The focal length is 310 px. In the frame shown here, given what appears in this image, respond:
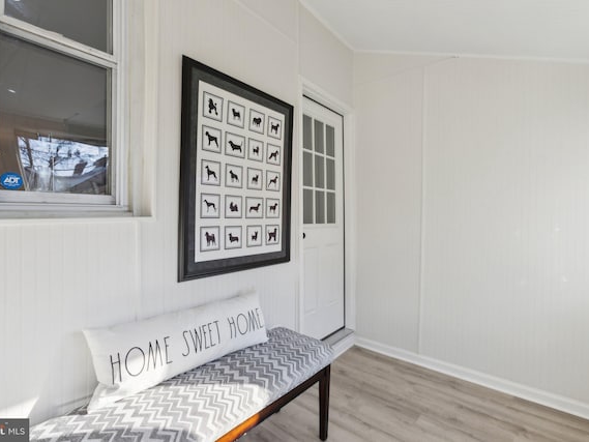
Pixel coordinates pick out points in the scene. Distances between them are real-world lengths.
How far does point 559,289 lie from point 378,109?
1951 millimetres

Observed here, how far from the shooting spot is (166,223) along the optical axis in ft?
4.93

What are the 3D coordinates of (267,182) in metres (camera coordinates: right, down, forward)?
(-0.18, -0.25, 2.01)

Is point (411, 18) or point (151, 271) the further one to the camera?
point (411, 18)

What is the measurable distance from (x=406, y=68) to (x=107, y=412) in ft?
10.0

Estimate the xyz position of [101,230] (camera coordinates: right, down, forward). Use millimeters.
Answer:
(-821, 40, 1283)

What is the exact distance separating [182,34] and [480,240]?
241 cm

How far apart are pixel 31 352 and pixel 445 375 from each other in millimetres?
2652

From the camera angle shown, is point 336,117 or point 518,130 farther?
point 336,117

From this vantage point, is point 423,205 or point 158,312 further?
point 423,205

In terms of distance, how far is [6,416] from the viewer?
3.48 ft

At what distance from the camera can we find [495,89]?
2277 mm

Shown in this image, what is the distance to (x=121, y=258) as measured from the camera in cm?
134

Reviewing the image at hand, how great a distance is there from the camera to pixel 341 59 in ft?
9.21

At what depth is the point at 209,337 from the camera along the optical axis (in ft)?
4.77

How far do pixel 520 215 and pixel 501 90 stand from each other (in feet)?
3.02

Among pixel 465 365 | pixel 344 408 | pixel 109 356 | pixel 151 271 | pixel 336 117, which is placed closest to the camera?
pixel 109 356

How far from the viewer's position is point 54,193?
1.22m

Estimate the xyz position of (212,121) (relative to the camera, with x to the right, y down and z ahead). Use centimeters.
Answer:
(-45, -54, 166)

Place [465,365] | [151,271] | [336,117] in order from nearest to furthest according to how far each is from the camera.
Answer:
1. [151,271]
2. [465,365]
3. [336,117]

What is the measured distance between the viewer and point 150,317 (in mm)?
1426

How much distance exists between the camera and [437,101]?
2519mm

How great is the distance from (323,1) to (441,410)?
116 inches
